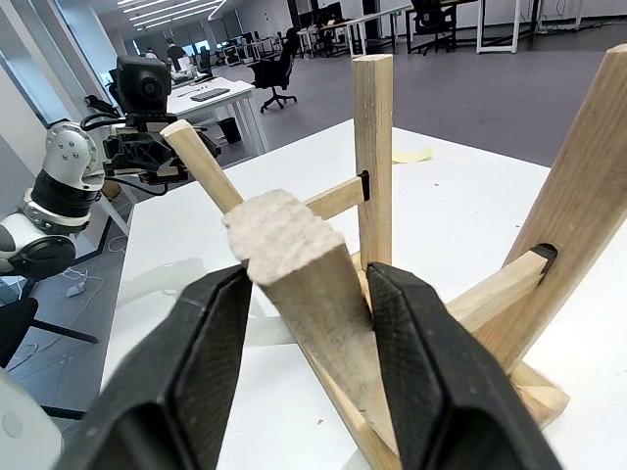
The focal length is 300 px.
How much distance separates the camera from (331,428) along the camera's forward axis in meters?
0.242

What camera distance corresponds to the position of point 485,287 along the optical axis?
0.463ft

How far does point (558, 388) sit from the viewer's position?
0.218m

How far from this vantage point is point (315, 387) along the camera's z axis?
0.273m

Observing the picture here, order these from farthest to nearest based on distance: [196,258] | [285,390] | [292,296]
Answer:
[196,258] → [285,390] → [292,296]

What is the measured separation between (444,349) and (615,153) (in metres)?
0.106

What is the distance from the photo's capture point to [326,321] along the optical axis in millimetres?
92

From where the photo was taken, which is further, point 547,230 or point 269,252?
point 547,230

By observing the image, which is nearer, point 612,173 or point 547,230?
point 612,173

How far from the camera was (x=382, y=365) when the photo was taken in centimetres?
9.2

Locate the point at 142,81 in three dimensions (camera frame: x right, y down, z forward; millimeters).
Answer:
(-176, -177, 309)

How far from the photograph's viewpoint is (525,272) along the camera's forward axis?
0.143m

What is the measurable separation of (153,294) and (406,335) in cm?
45.1

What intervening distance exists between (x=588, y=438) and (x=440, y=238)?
0.243 meters

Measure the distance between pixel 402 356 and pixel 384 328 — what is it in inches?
0.70

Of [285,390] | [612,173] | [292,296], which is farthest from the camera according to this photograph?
[285,390]

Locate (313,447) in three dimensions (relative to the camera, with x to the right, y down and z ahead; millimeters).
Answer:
(2, 155, 235)

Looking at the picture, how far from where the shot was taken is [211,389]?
7.0 cm

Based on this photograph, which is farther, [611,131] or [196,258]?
[196,258]

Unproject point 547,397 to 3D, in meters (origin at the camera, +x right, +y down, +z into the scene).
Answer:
(0.167, 0.103, 0.210)

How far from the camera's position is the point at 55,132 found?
0.341 metres

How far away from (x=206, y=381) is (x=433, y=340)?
0.051 meters

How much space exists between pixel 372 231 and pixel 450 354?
7.72 inches
